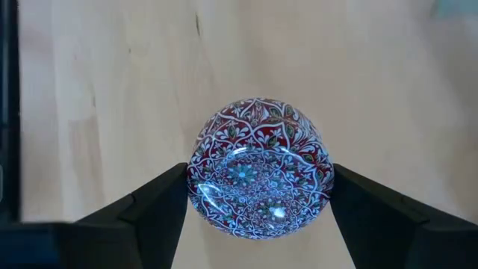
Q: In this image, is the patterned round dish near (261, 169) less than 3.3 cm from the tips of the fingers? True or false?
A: True.
